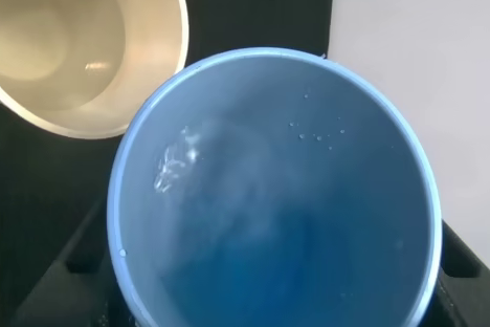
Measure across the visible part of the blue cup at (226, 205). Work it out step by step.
Actual size ~ 7.1 cm
Edge pixels: (108, 204), (439, 207)
Size in pixels = sqrt((439 - 108)**2 + (207 - 204)**2) = 331 px
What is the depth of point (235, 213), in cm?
12.1
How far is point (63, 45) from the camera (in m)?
0.18
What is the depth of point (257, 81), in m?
0.09
